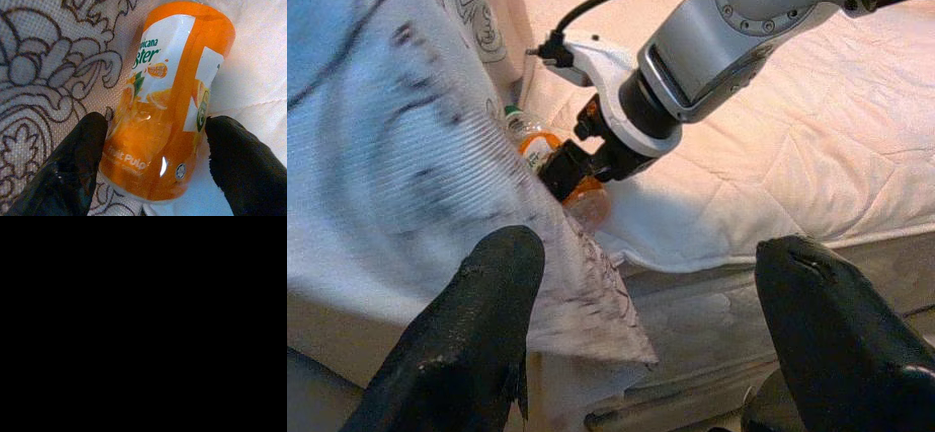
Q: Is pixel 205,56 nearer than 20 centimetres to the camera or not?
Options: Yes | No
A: Yes
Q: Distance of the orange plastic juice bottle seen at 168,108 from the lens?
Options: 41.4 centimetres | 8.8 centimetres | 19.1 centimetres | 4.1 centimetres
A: 8.8 centimetres
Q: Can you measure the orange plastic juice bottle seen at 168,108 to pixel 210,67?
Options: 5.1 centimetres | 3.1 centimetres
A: 3.1 centimetres
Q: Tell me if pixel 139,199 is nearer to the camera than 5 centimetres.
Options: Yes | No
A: No
